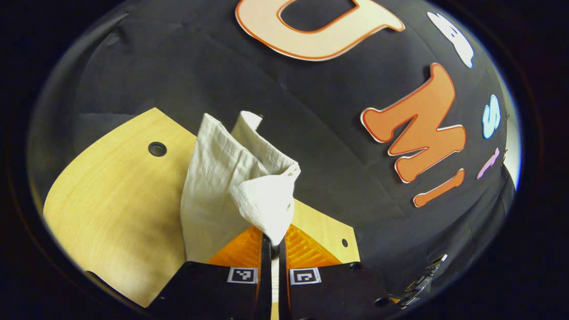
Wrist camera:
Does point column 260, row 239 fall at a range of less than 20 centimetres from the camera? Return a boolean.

True

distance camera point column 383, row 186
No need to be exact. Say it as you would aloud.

Forty-nine centimetres.

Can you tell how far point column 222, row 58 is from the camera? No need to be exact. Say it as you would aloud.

Twenty-nine centimetres.

